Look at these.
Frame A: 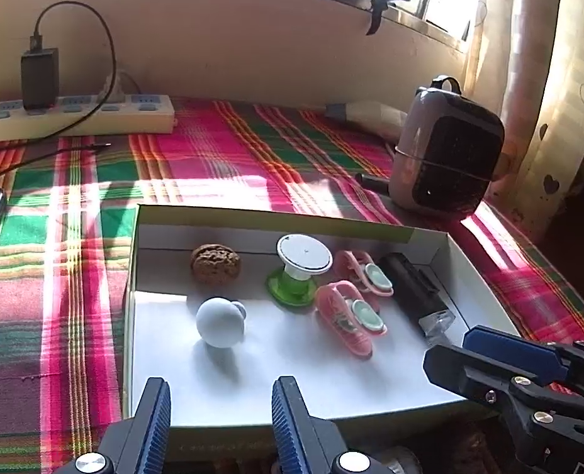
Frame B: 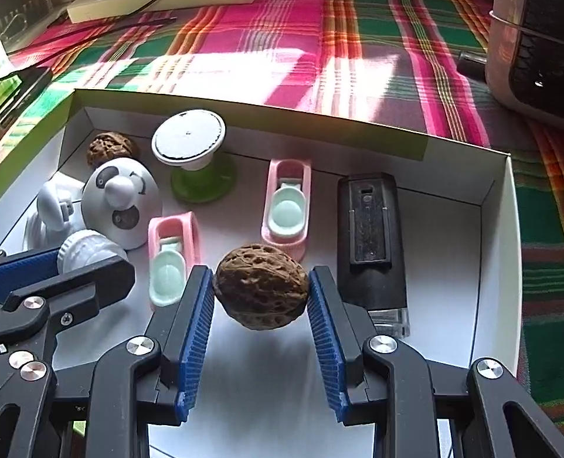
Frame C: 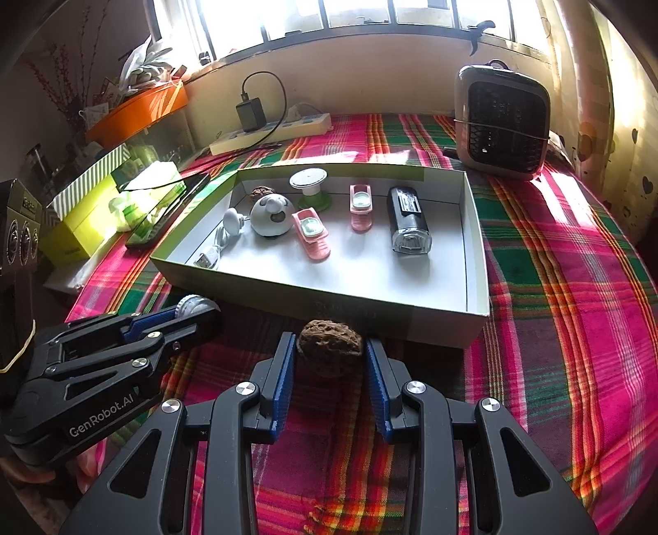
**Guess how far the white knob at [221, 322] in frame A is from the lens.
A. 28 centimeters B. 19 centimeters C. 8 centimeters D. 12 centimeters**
B.

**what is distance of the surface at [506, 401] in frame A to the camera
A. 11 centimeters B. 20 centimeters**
A.

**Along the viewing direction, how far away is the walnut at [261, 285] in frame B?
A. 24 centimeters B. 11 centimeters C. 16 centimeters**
B.

